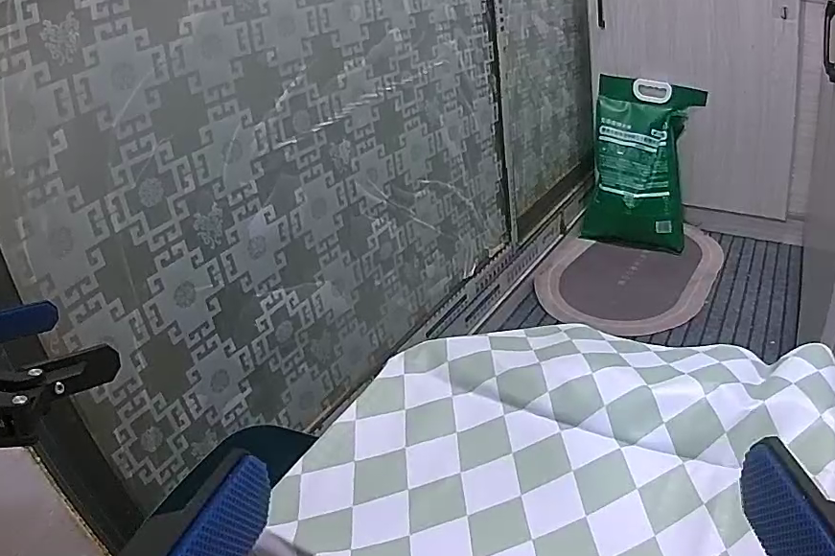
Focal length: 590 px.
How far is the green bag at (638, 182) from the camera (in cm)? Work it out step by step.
Real span ≈ 41.4 cm
Edge pixels: (629, 242), (654, 80)
Span in the image = √((654 − 629)² + (242 − 80)²) = 164 px
Distance from the camera = focal length × real span ÷ span in the image = 590 × 41.4 ÷ 164 = 148.9 cm
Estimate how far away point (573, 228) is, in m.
1.533
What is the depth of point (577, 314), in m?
1.221
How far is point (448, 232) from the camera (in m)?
1.025
